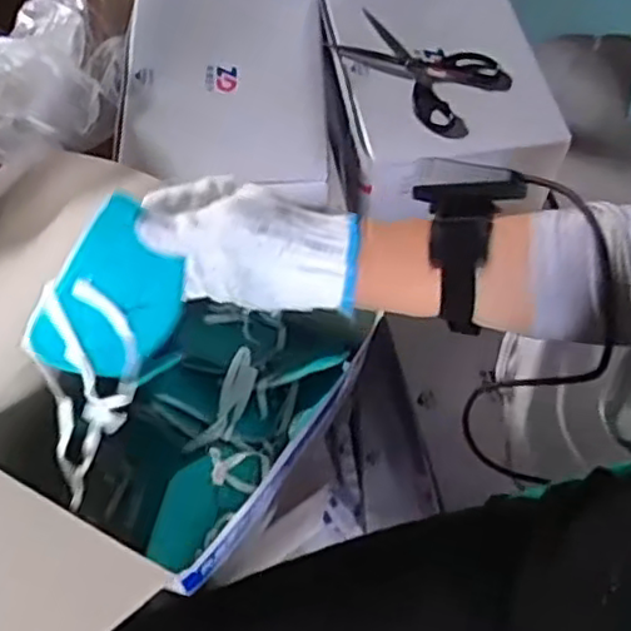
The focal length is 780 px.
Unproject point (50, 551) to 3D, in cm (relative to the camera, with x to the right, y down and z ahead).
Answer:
(-17.5, 15.5, 53.2)

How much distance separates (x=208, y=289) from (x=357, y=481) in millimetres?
476

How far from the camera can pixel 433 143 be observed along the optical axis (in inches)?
28.78

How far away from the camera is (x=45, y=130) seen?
733mm

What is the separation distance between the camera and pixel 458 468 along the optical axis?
79.7 centimetres

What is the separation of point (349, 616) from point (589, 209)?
1.036ft

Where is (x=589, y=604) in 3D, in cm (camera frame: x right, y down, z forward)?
(15.0, 15.7, 44.7)

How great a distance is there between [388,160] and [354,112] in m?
0.078

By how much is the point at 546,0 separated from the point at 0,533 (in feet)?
3.837

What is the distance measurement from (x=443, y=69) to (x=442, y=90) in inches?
1.13

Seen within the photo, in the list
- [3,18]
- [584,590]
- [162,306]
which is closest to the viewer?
[584,590]

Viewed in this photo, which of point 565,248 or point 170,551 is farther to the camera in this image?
point 170,551

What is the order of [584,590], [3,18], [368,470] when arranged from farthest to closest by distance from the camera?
1. [3,18]
2. [368,470]
3. [584,590]

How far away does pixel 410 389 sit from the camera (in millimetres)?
801

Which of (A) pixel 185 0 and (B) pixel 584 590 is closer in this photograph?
(B) pixel 584 590

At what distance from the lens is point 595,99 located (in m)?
1.493

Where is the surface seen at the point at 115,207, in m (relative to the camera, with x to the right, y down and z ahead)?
(-0.122, -0.066, 0.472)

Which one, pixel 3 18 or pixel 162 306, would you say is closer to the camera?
pixel 162 306

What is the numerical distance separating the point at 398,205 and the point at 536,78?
0.197 meters

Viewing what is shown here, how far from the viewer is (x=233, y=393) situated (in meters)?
0.686

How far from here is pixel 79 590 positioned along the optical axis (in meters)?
0.521

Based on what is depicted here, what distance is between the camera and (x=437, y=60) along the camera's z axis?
788 mm

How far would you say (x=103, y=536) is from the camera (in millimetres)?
543
